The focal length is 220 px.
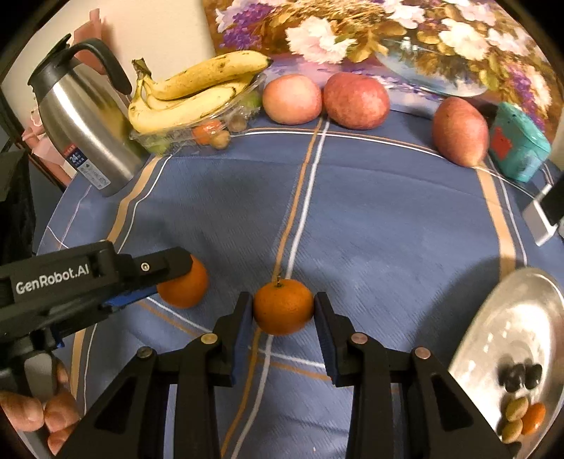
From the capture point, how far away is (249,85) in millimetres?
215

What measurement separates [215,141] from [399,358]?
257 millimetres

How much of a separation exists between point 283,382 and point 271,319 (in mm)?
58

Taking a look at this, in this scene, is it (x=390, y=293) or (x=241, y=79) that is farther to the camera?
(x=241, y=79)

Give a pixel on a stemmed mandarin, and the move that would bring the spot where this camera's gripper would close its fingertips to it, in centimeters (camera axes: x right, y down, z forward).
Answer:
(282,311), offset (0.0, -0.1, -2.1)

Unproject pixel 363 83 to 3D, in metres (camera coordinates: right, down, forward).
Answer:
(0.089, -0.170, 0.173)

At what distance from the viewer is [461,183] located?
161mm

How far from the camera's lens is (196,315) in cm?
15.6

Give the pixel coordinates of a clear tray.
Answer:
(176, 136)

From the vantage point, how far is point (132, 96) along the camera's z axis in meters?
0.207

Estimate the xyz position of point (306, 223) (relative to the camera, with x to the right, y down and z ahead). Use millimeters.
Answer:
(20, -15, 174)

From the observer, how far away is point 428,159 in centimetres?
18.1

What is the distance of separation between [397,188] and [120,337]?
0.304 metres

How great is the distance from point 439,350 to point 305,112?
0.265 metres

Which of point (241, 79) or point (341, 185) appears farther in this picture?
point (241, 79)

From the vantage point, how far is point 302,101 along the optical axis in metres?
0.203

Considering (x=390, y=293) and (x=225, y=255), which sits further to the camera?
(x=225, y=255)

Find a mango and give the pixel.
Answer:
(460, 131)

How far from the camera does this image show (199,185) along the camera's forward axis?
21.7 centimetres

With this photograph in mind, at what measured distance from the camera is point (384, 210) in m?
0.165
